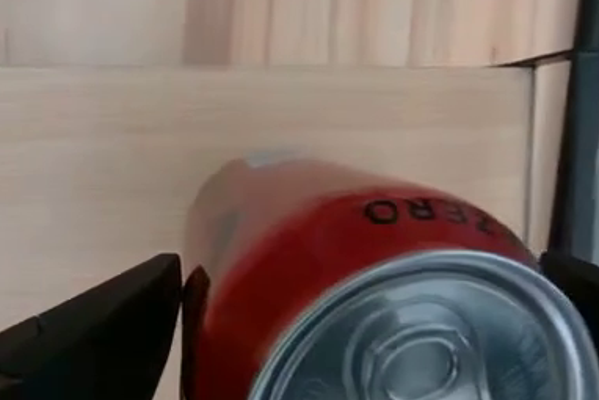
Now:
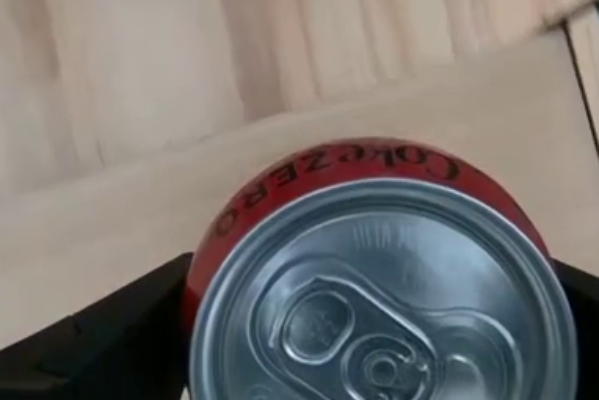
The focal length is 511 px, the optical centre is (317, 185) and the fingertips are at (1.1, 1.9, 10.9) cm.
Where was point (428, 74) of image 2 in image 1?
[396, 71]
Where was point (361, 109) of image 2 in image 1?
[321, 84]
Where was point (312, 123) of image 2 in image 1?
[268, 84]
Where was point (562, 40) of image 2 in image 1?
[525, 78]
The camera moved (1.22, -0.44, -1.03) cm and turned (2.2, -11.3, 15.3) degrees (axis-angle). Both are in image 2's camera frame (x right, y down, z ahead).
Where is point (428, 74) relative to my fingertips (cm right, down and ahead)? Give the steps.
Match in image 1: (396, 71)
Lens distortion: small
Corrected for the turn = (396, 71) rotated by (-2.2, 11.3, -15.3) degrees = (469, 56)
Parallax in x = 469 - 428 = 41 px
Pixels from centre = 469 - 317 = 152 px
Depth = (focal length * move right - pixels from centre * move ahead) / parallax = (511 * 1.22 - 152 * (-1.03)) / 41 = (623.42 - (-156.56)) / 41 = 779.98 / 41 = 19.0 cm
Right of the camera = (x - centre x) * depth / focal length = (428 - 317) * 19.0 / 511 = 4.1 cm
Down from the camera = (y - centre y) * depth / focal length = (74 - 185) * 19.0 / 511 = -4.1 cm
Offset = (right, down, depth) - fingertips = (4.1, -4.1, 19.0) - (1.1, 1.9, 10.9) = (3.0, -6.0, 8.1) cm
Between the fingers? no
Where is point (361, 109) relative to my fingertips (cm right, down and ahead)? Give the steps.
Match in image 1: (321, 84)
Lens distortion: small
Corrected for the turn = (321, 84) rotated by (-2.2, 11.3, -15.3) degrees = (397, 92)
Parallax in x = 397 - 361 = 36 px
Pixels from centre = 397 - 317 = 80 px
Depth = (focal length * move right - pixels from centre * move ahead) / parallax = (511 * 1.22 - 80 * (-1.03)) / 36 = (623.42 - (-82.4)) / 36 = 705.82 / 36 = 19.6 cm
Right of the camera = (x - centre x) * depth / focal length = (361 - 317) * 19.6 / 511 = 1.7 cm
Down from the camera = (y - centre y) * depth / focal length = (109 - 185) * 19.6 / 511 = -2.9 cm
Offset = (right, down, depth) - fingertips = (1.7, -2.9, 19.6) - (1.1, 1.9, 10.9) = (0.6, -4.8, 8.7) cm
Between the fingers? no
